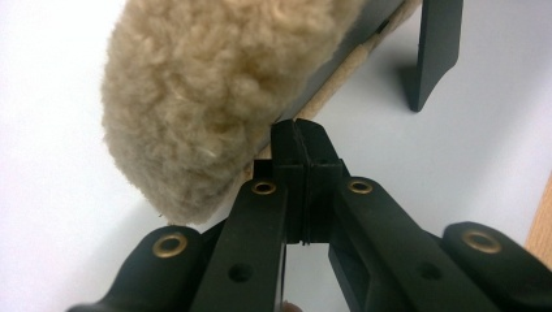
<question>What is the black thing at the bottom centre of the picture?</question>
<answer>A robot gripper</answer>
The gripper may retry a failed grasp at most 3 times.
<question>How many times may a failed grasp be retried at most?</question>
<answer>3 times</answer>
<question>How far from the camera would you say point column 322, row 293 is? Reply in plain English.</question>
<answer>It's roughly 124 mm from the lens.</answer>
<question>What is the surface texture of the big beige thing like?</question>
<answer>It is fluffy and curly, like sheep's wool.</answer>
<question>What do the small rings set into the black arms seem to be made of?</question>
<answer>They seem to be made of a brass-coloured metal.</answer>
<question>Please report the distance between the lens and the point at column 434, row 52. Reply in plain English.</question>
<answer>The point at column 434, row 52 sits about 142 mm away.</answer>
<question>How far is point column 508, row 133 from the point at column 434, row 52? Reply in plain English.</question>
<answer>That's roughly 64 mm.</answer>
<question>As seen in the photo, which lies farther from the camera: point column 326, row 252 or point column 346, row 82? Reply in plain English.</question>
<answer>Looks like point column 346, row 82.</answer>
